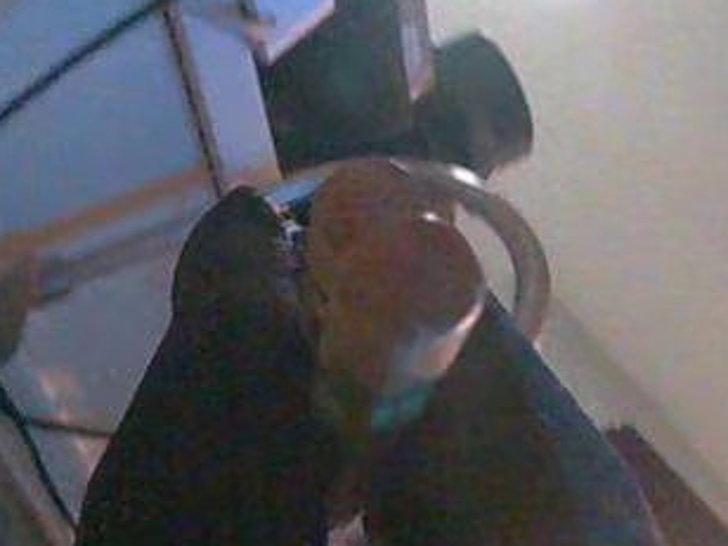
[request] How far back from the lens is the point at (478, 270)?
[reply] 70 millimeters
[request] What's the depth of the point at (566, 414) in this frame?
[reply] 69 millimeters
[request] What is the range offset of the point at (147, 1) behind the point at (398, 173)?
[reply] 414 millimeters
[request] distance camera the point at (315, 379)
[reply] 71 millimeters
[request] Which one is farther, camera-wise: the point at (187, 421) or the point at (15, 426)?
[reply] the point at (15, 426)
